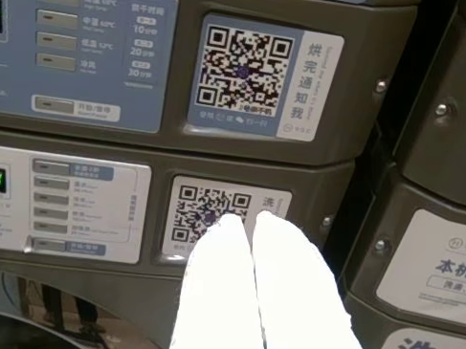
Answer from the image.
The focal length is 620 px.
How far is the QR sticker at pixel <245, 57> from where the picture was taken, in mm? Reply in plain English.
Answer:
The QR sticker at pixel <245, 57> sits 442 mm from the camera.
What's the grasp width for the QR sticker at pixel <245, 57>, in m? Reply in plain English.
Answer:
The width across the QR sticker at pixel <245, 57> works out to 0.063 m.
